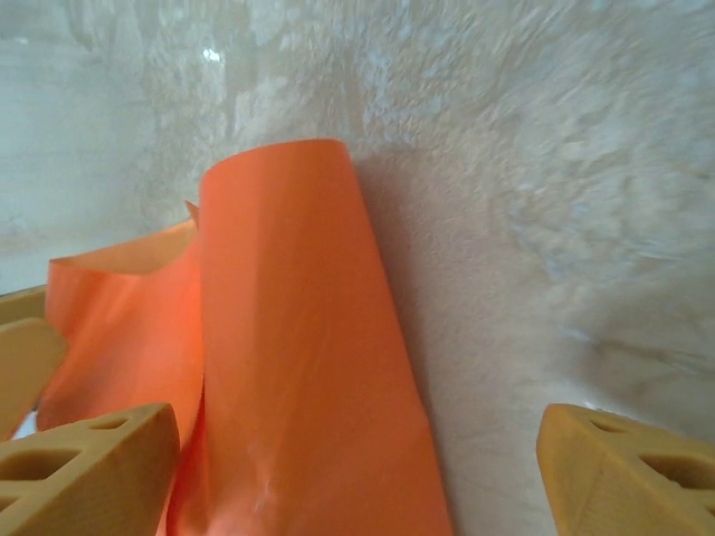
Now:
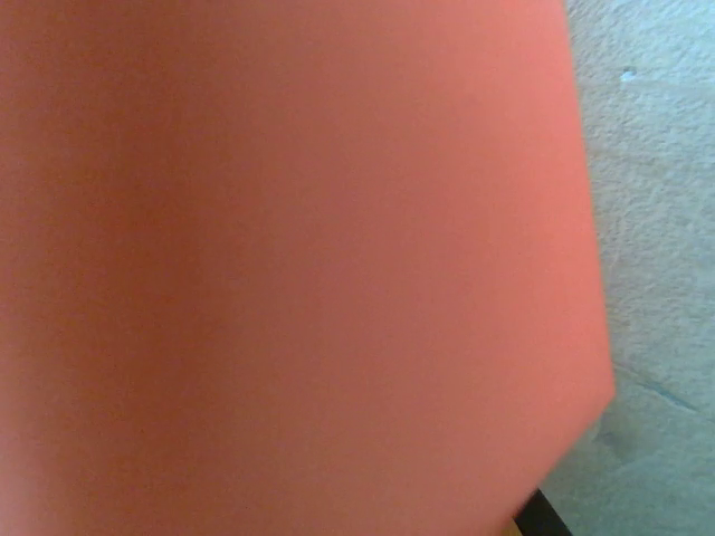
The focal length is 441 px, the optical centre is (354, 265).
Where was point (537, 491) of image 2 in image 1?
on the gripper
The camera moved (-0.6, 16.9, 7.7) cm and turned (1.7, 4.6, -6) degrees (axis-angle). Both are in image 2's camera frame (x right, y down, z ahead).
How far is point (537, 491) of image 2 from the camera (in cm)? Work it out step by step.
In image 1: it moves with the camera, so can't triangulate
Depth by eye: about 5.9 cm
